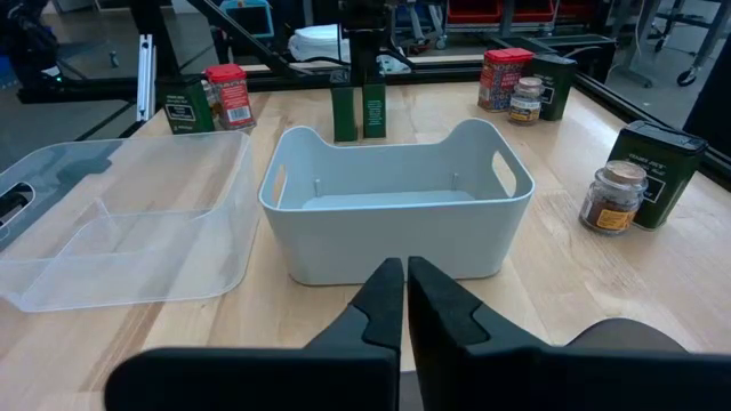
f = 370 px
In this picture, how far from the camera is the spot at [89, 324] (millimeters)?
273 mm

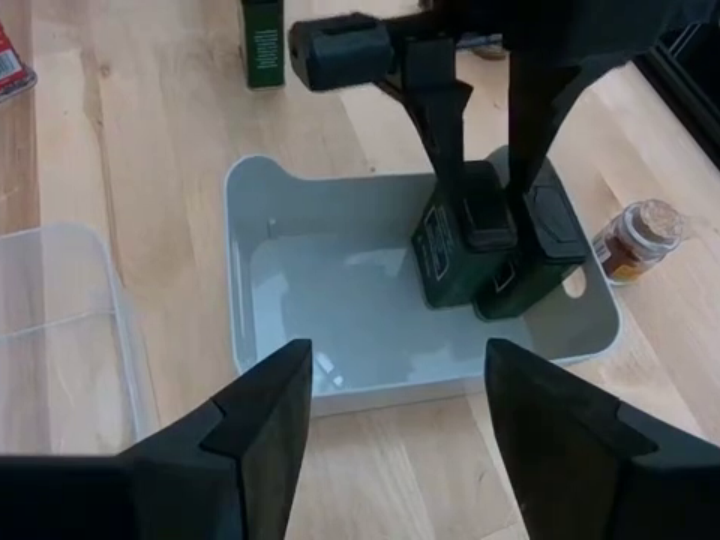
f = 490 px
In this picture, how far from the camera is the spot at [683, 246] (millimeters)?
378 mm

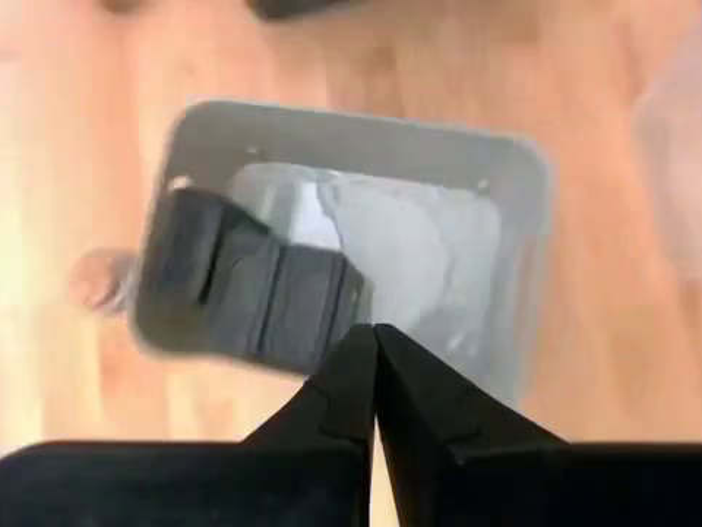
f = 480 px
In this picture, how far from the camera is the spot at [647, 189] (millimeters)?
289 mm

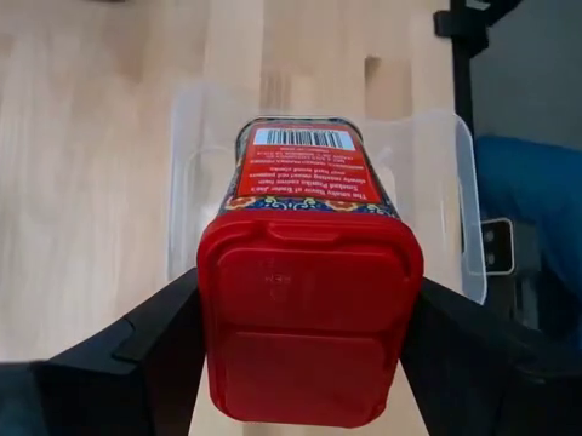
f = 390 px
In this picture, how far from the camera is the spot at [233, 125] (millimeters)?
311 mm

